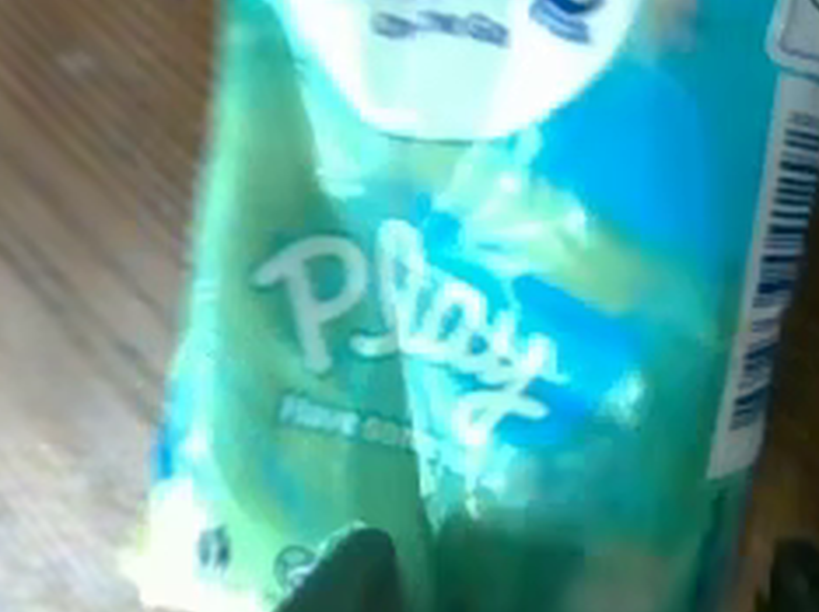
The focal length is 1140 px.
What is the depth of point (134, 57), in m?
0.152
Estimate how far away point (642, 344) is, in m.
0.090
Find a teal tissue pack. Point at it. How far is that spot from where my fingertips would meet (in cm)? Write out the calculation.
Where the fingertips would meet: pixel (572, 590), depth ≈ 9.5 cm
Teal tissue pack: pixel (540, 19), depth ≈ 9.2 cm
Forward = object depth − fingertip depth = 9.2 − 9.5 = -0.3 cm
Right of the fingertips ≈ -0.3 cm
Down from the fingertips ≈ -4.7 cm
Straight-line distance = √(forward² + right² + down²) = √((-0.3)² + (-0.3)² + (-4.7)²) = 4.7 cm
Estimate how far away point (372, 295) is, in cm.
9.8
